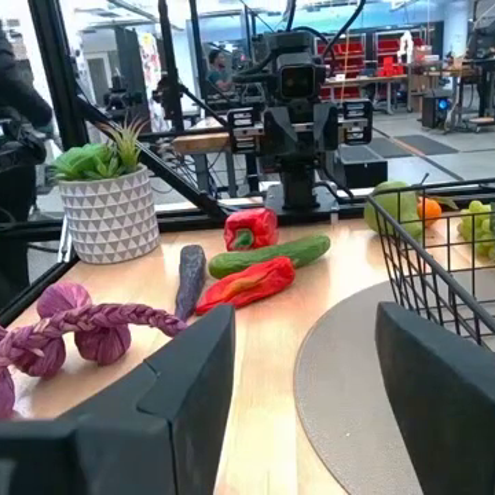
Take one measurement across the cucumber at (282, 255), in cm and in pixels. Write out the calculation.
True size ~ 15.7 cm
Edges: (209, 270), (329, 246)
Apparent size = sqrt((329 - 209)**2 + (270 - 246)**2) = 122 px
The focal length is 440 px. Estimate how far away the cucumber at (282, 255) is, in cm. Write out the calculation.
Depth = focal length * true size / apparent size = 440 * 15.7 / 122 = 56.6 cm
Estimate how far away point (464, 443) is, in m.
0.069
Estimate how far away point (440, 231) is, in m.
0.651
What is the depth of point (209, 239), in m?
0.717
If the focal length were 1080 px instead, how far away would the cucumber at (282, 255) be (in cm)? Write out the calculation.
Depth = focal length * true size / apparent size = 1080 * 15.7 / 122 = 139.0 cm
